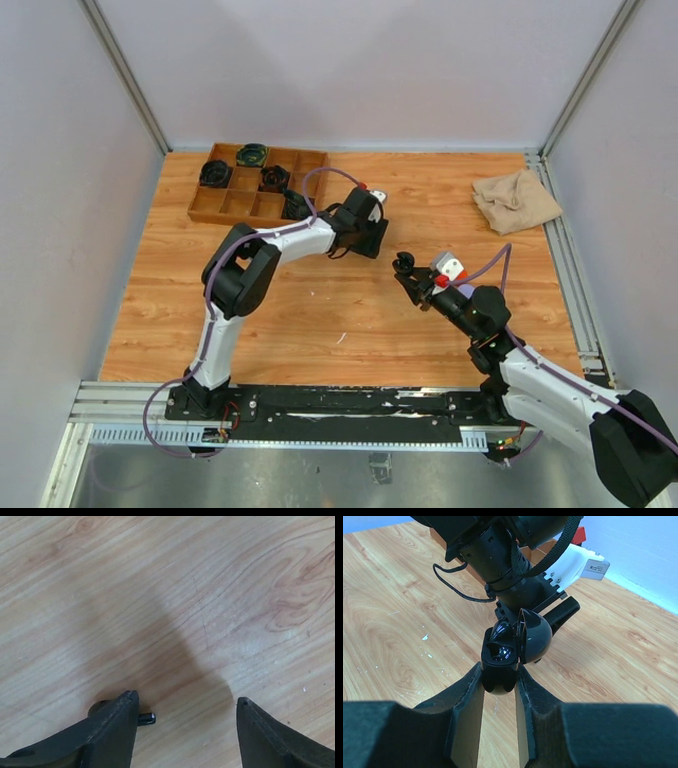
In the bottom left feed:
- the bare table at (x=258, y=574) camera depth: 15 centimetres
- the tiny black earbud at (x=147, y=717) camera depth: 15 centimetres
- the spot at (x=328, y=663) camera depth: 16 centimetres
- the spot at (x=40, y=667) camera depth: 15 centimetres
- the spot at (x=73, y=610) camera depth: 14 centimetres
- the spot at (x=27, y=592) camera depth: 14 centimetres
